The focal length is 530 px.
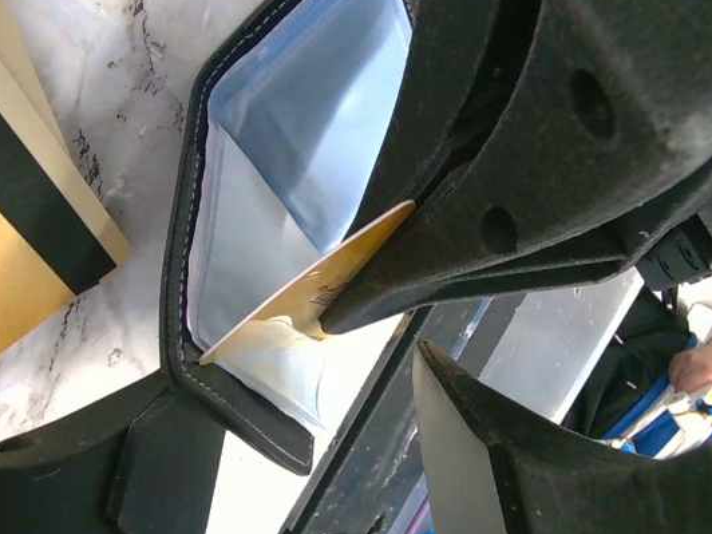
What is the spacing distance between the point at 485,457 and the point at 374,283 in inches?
2.07

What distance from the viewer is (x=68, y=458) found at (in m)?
0.06

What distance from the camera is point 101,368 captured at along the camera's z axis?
0.502 feet

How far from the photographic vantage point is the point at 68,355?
0.470 ft

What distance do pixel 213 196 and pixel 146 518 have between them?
9.2cm

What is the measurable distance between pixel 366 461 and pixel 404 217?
0.26 metres

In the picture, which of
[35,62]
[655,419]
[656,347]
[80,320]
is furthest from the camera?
[656,347]

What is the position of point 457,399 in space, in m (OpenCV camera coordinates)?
(0.019, 0.025, 0.097)

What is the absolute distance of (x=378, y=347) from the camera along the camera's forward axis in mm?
273

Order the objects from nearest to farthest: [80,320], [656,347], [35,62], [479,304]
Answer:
[35,62]
[80,320]
[479,304]
[656,347]

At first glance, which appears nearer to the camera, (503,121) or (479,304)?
(503,121)

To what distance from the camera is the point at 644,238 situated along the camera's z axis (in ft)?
0.30

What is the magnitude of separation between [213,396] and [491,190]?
0.07 meters

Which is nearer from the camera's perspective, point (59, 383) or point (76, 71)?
point (76, 71)

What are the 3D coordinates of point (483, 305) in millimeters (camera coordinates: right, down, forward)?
(85, 26, 353)

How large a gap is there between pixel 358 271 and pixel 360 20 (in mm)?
93

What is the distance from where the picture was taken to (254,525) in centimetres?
25.7

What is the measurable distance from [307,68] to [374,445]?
23.9 centimetres

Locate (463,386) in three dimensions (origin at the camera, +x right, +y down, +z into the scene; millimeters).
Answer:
(22, 24, 105)

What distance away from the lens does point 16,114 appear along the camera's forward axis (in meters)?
0.11

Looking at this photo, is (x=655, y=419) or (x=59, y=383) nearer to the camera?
(x=59, y=383)

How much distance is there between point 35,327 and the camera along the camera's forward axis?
0.13 meters

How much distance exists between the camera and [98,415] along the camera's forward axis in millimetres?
86
